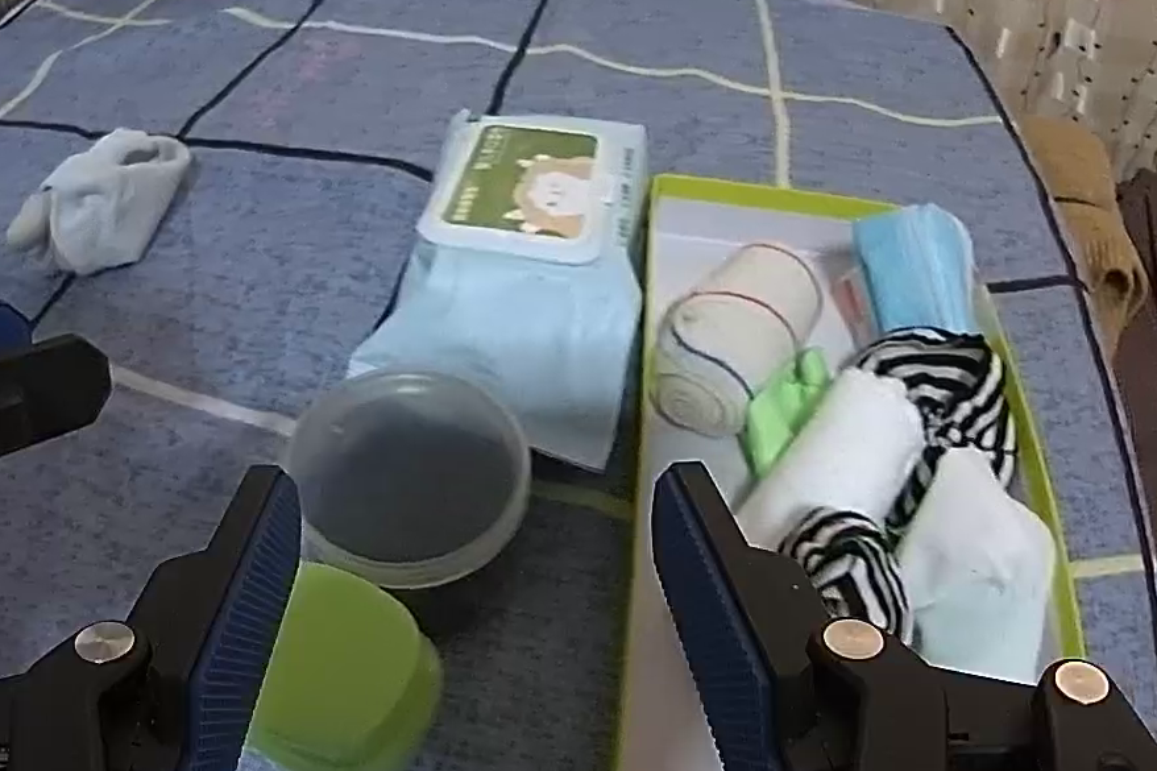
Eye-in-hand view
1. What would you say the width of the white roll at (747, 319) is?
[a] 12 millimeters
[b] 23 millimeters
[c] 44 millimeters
[c]
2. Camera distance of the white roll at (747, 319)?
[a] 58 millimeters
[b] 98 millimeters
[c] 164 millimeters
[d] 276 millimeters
[d]
